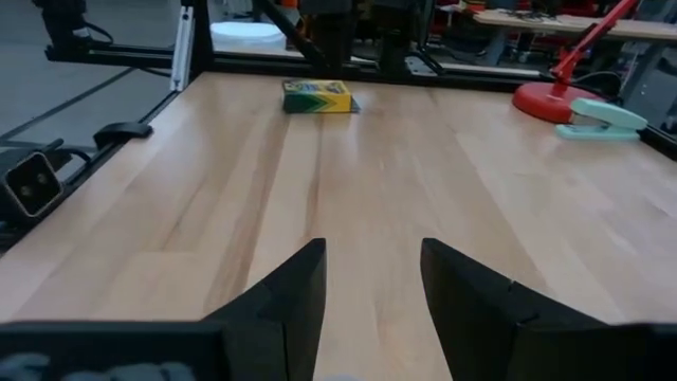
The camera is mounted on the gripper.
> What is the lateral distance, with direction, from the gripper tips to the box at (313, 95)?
left: 52 mm
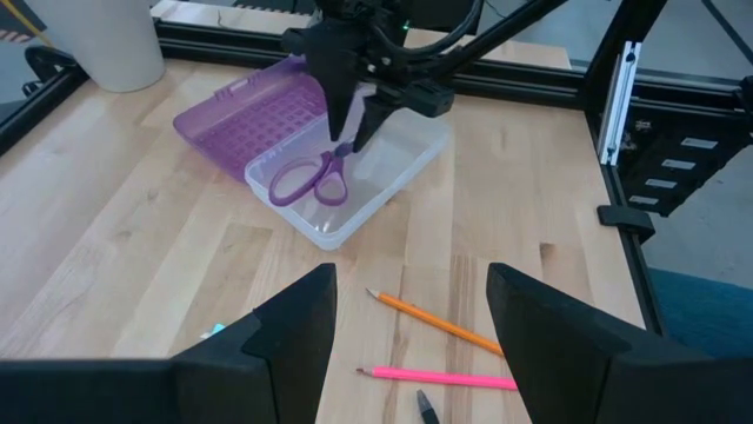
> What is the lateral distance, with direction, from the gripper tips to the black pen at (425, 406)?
right: 26 mm
